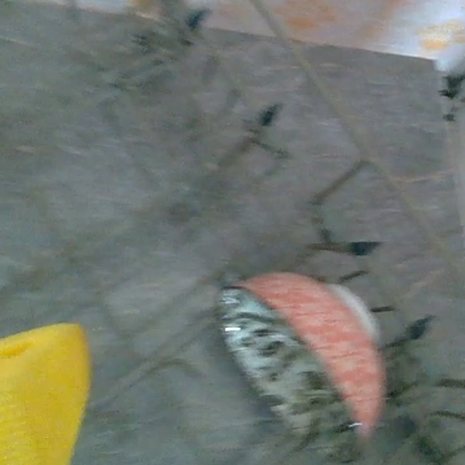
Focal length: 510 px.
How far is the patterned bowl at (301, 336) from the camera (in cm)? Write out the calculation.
True size ≈ 9.8 cm
Edge pixels: (258, 276), (371, 431)
Size in the image = √((371 - 258)² + (431 - 276)²) = 192 px
Depth = focal length · true size / size in the image = 510 · 9.8 / 192 = 26.0 cm
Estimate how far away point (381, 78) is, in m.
0.510
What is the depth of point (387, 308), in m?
0.414
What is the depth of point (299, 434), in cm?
32.3
